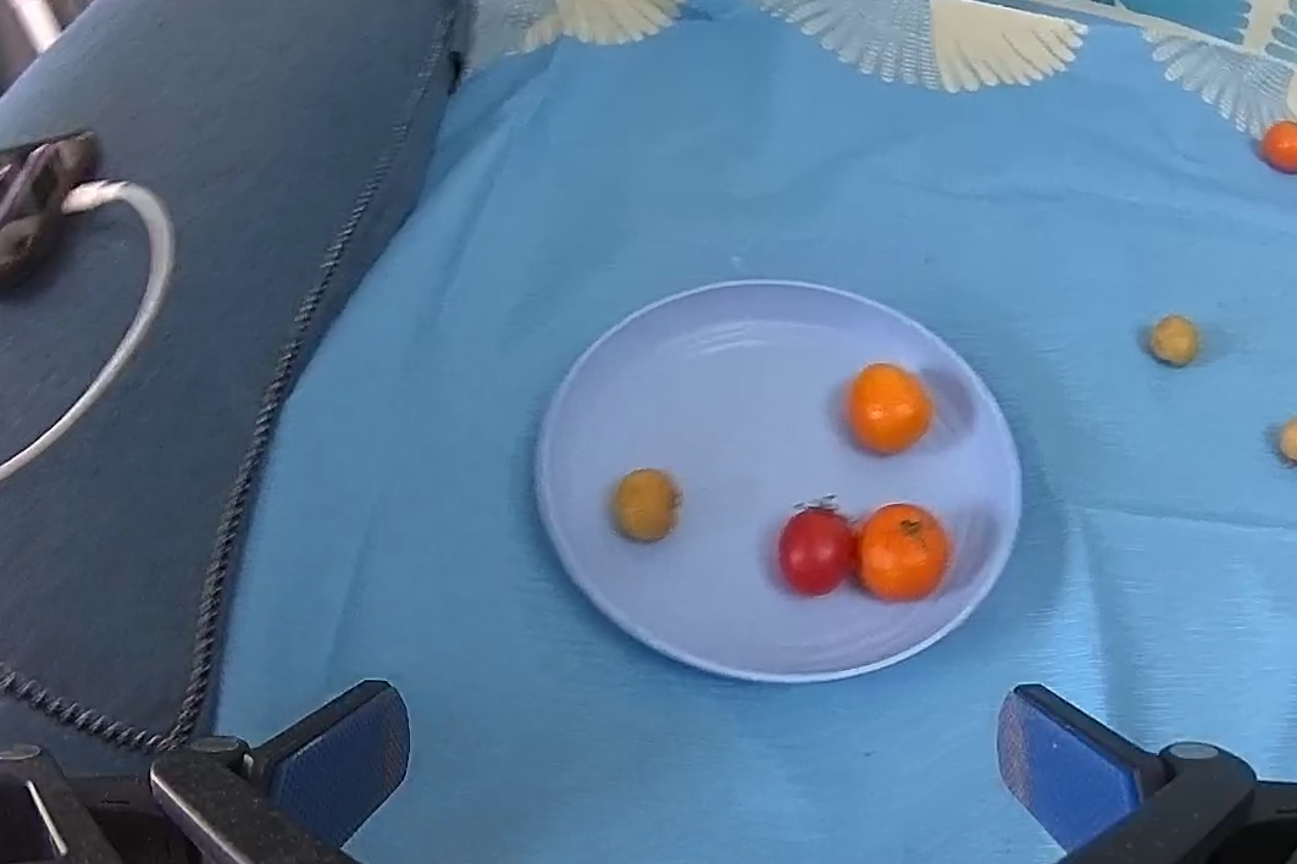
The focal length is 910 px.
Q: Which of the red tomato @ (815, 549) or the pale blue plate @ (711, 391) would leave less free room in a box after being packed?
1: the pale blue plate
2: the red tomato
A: 1
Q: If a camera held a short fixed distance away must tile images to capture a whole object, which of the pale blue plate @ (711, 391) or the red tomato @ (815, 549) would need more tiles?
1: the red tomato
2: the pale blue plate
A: 2
